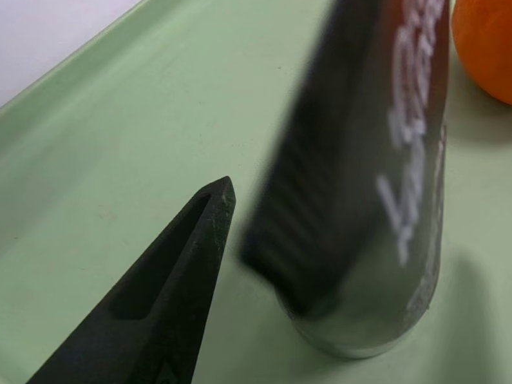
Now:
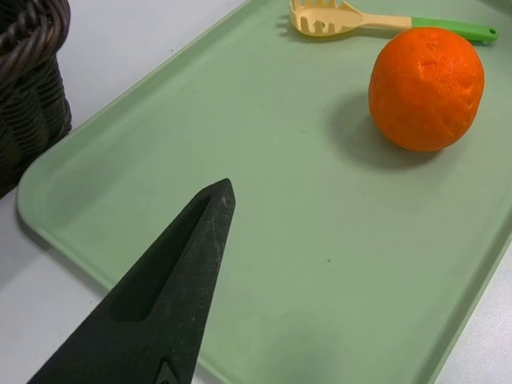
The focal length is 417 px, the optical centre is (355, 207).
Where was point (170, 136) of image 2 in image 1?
[141, 123]
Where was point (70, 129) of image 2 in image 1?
out of view
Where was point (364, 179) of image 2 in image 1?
[459, 162]
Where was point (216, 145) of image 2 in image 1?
[216, 131]
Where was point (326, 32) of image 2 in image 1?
out of view
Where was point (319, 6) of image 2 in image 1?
out of view
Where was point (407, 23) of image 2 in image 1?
out of view
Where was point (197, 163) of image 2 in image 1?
[186, 162]
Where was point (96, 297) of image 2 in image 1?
out of view
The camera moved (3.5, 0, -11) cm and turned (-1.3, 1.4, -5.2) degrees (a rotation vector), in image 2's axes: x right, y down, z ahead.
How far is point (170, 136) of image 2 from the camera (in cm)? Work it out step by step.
Same point in image 1: (141, 123)
Lens distortion: small
Without the rotation = (141, 123) rotated by (1.3, -1.4, 5.2) degrees = (136, 92)
Shift in y = 92 - 136 = -44 px
Pixels from centre = 92 - 207 = -115 px
Depth = (focal length * move down - pixels from centre * move ahead) / shift = (417 * 0 - (-115) * (-11)) / (-44) = (0 - 1265) / (-44) = -1265 / (-44) = 28.8 cm
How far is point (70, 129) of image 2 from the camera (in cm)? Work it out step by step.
Same point in image 1: out of view, so can't triangulate
Depth by eye ≈ 27.7 cm
